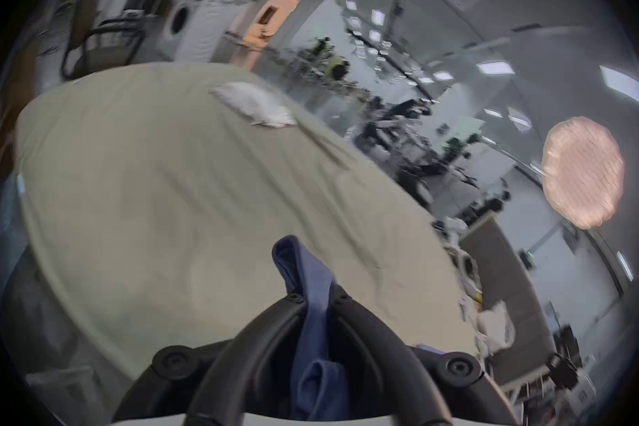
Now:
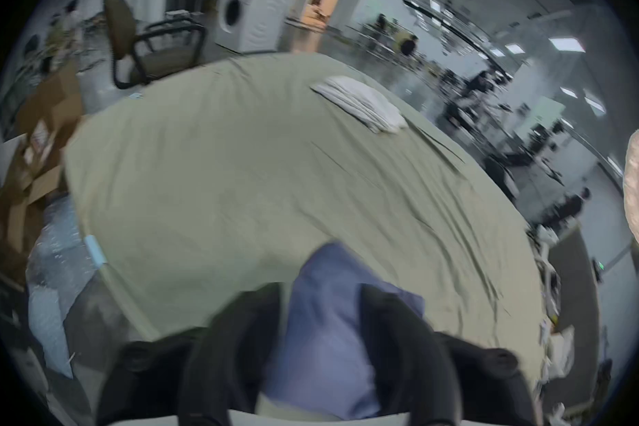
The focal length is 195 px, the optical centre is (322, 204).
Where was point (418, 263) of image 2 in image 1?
[264, 220]
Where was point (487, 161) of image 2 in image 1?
[400, 174]
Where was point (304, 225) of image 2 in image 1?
[159, 175]
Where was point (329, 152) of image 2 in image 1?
[201, 133]
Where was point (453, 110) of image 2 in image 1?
[371, 129]
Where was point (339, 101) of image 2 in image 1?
[228, 100]
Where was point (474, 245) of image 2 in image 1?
[346, 221]
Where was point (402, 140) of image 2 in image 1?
[284, 134]
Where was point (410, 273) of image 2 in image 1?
[251, 225]
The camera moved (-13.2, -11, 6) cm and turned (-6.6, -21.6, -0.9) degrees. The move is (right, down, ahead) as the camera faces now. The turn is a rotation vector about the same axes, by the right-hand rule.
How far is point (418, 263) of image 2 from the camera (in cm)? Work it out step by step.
Match in image 1: (264, 220)
Lens distortion: too large to triangulate
Estimated depth ≈ 28.9 cm
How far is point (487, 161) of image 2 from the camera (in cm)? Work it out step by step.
Match in image 1: (400, 174)
Lens distortion: too large to triangulate
Estimated depth ≈ 205.1 cm
